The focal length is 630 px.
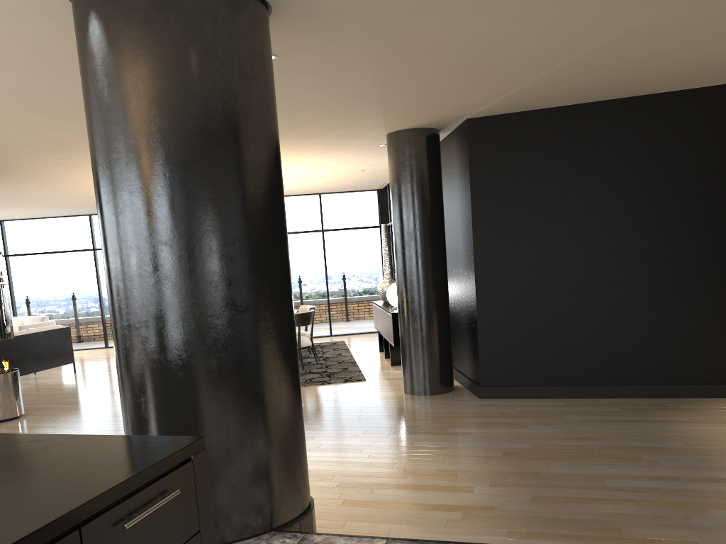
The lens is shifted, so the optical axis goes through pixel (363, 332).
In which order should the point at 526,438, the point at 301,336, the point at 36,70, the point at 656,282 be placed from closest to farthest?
the point at 36,70, the point at 526,438, the point at 656,282, the point at 301,336

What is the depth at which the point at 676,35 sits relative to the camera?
393 centimetres

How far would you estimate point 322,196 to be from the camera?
1182 centimetres

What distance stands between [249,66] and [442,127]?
3.79 meters

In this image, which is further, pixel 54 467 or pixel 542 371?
pixel 542 371

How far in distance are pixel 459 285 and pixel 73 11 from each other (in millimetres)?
4752

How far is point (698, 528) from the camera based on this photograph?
3.21 m

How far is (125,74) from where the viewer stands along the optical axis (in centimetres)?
263

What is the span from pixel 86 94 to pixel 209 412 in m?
1.49

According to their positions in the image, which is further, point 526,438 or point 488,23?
point 526,438

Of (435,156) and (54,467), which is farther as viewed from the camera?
(435,156)

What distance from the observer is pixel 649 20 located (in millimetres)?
3621

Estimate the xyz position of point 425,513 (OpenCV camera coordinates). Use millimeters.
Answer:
(364, 1057, 3631)

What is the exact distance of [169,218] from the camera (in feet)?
8.92

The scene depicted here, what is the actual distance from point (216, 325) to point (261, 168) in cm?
76

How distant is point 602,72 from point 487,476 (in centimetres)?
310

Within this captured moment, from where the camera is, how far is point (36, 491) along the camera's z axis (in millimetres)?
1321

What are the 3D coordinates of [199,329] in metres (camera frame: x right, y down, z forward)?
(-0.73, -0.01, 2.80)

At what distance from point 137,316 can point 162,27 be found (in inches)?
48.5

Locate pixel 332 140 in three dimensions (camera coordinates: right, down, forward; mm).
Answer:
(-318, -2018, 6597)

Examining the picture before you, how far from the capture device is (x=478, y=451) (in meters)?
4.67

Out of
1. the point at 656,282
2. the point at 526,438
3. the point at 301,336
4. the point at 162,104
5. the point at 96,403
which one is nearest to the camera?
the point at 162,104

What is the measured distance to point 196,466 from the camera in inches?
63.5
